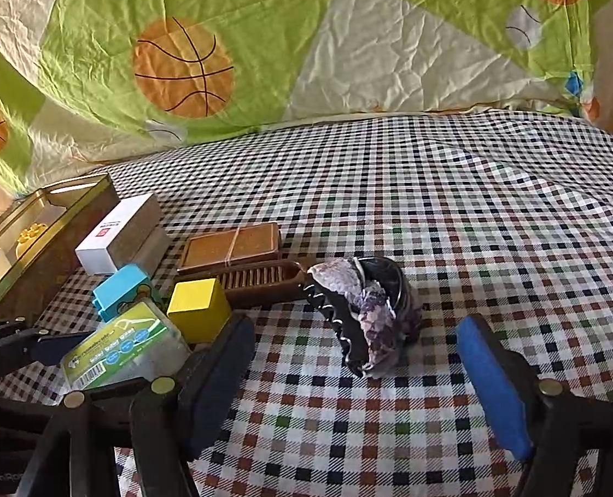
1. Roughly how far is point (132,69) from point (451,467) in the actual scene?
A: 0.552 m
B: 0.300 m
A
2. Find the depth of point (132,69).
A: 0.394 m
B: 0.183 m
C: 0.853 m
A
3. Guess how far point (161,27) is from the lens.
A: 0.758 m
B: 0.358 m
B
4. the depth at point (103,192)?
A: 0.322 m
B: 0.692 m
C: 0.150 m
A
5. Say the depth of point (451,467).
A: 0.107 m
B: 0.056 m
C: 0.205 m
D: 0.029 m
A
